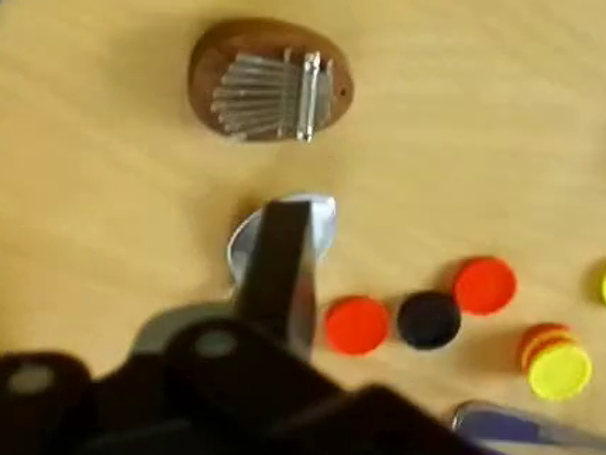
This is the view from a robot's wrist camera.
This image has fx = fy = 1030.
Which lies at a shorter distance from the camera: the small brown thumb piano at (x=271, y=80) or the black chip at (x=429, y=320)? small brown thumb piano
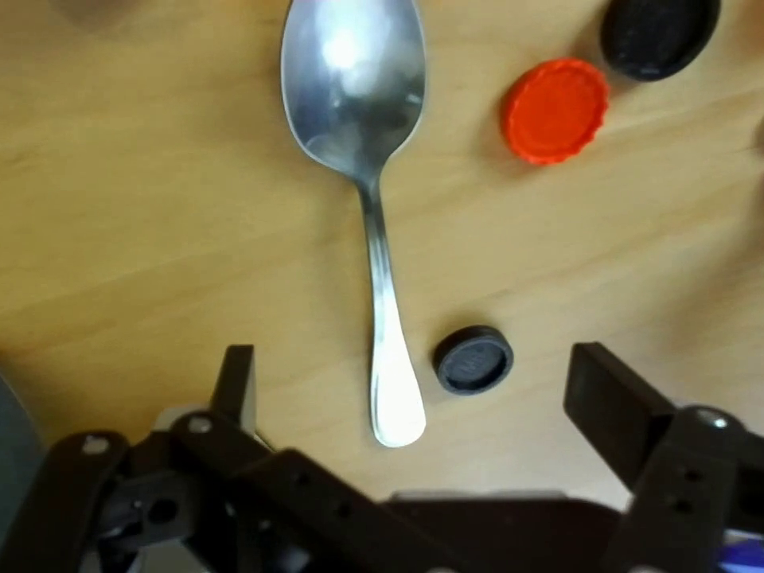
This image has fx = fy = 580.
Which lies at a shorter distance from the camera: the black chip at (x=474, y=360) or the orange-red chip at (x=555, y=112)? orange-red chip
